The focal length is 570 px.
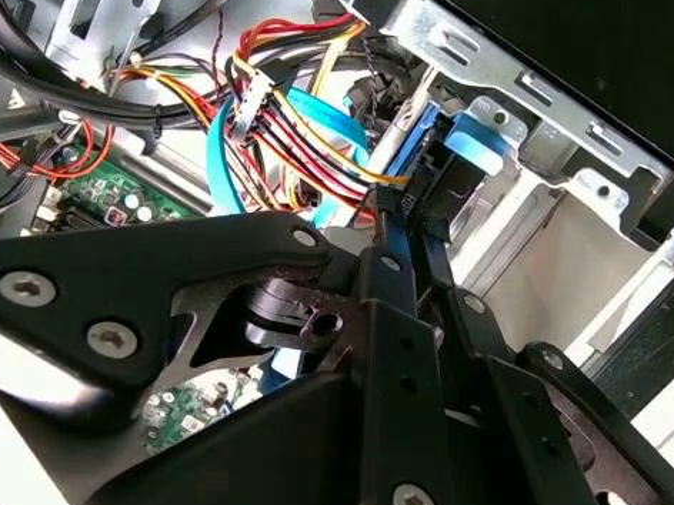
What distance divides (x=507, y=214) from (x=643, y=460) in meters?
0.09

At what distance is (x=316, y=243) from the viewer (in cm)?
11.4

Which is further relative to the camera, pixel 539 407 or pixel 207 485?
pixel 539 407

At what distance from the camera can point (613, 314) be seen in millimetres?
158

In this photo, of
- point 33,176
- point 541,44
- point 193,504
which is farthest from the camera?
point 33,176

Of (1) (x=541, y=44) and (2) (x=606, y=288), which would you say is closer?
(1) (x=541, y=44)

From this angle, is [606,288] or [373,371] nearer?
[373,371]

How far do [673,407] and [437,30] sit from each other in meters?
0.32

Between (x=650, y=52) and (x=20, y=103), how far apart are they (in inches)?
10.33

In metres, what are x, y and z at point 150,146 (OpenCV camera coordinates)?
(-0.106, -0.061, 0.330)

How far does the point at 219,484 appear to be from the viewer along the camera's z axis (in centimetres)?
6.4

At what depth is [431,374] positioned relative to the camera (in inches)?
3.47

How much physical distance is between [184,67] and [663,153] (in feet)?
0.79

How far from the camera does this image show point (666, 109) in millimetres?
133

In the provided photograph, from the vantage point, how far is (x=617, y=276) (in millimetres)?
170

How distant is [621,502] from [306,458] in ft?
0.21

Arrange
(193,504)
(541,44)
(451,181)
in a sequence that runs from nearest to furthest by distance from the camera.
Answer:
(193,504) → (541,44) → (451,181)

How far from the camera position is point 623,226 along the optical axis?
156 millimetres

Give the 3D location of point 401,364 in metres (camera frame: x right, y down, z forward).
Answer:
(0.010, 0.017, 0.087)

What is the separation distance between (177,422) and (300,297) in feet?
1.02

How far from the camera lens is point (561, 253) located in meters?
0.26

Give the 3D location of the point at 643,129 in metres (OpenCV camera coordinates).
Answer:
(0.075, -0.030, 0.135)

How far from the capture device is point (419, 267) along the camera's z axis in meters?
0.14
